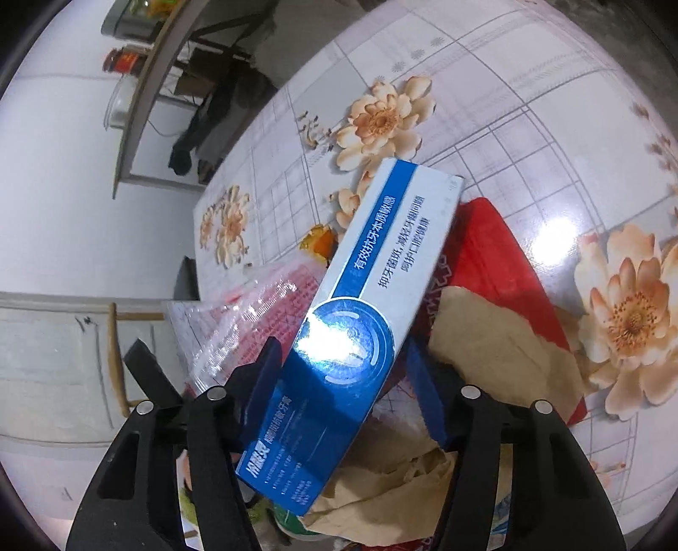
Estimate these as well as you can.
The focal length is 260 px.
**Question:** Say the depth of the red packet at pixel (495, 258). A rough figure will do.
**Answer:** About 12 cm

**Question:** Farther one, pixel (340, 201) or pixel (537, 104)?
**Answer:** Pixel (340, 201)

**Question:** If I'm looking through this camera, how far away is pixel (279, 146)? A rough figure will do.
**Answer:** About 27 cm

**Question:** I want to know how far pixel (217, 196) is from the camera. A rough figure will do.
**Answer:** About 39 cm

